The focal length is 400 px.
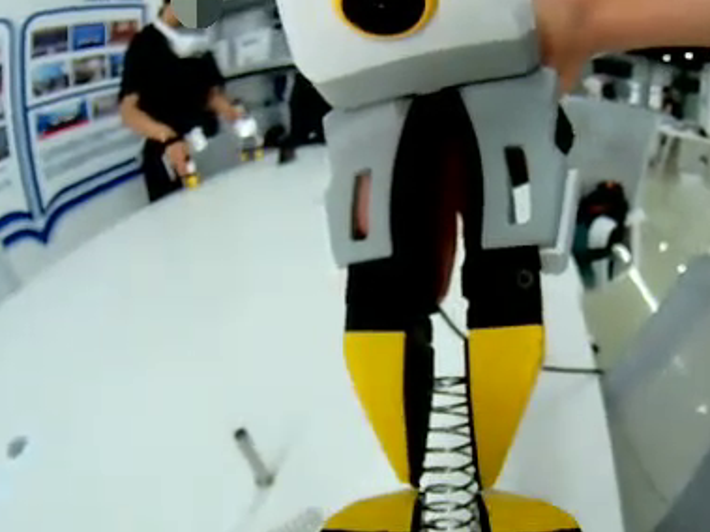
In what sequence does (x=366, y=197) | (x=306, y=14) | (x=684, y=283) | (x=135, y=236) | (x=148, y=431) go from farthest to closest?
(x=135, y=236), (x=148, y=431), (x=684, y=283), (x=366, y=197), (x=306, y=14)

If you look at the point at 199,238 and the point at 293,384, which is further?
the point at 199,238

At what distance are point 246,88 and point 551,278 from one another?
2.968 m

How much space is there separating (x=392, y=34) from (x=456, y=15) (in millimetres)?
18

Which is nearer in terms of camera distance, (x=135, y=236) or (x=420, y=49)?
(x=420, y=49)

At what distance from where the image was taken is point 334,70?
115mm

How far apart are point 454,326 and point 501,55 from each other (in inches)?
13.81

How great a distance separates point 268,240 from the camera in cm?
74.0

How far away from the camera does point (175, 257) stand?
2.385 ft

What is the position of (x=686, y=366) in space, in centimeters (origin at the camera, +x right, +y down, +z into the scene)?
(25.9, 7.6, 22.6)

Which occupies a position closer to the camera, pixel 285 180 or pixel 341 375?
pixel 341 375

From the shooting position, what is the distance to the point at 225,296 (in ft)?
1.824

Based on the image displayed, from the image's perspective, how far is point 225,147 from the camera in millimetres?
1599

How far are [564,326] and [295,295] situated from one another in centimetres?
34.7

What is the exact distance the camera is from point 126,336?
1.612 ft

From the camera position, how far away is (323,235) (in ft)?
2.406

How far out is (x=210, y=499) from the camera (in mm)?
260

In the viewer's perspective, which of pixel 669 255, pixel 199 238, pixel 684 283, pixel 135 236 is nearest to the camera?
pixel 684 283

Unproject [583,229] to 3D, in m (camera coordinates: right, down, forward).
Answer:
(0.595, -0.109, 0.923)

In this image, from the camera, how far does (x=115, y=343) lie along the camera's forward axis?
47.6 cm

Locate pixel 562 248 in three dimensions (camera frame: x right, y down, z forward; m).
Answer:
(0.057, -0.006, 0.099)

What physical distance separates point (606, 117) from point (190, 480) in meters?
1.379
